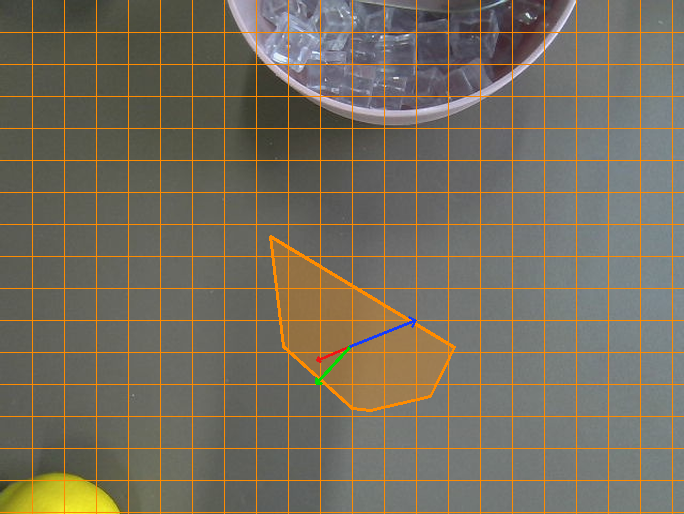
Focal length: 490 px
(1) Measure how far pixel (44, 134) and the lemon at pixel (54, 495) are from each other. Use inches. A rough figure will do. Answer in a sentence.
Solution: The distance separating pixel (44, 134) and the lemon at pixel (54, 495) is roughly 10 in.
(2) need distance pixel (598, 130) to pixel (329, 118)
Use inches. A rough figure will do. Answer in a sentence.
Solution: A straight line from pixel (598, 130) to pixel (329, 118) would be 7 in long.
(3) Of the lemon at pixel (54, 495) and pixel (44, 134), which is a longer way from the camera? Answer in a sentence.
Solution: Of the lemon at pixel (54, 495) and pixel (44, 134), the one farther from the camera is pixel (44, 134).
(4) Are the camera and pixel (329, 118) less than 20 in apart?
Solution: yes
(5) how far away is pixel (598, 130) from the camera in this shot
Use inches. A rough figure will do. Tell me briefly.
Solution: The camera is separated from pixel (598, 130) by 14 in.
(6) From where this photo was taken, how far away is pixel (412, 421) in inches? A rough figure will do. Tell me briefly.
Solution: Pixel (412, 421) has a depth from the camera of 14 in.
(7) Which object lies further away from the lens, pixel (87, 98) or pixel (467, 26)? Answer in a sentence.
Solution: Seen from the camera, of pixel (87, 98) and pixel (467, 26) the further one is pixel (87, 98).
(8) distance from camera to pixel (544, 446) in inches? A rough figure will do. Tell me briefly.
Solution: The camera depth at pixel (544, 446) is 13 in.
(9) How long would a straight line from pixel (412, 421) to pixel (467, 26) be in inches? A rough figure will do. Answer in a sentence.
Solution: A string stretched from pixel (412, 421) to pixel (467, 26) would measure 10 in.
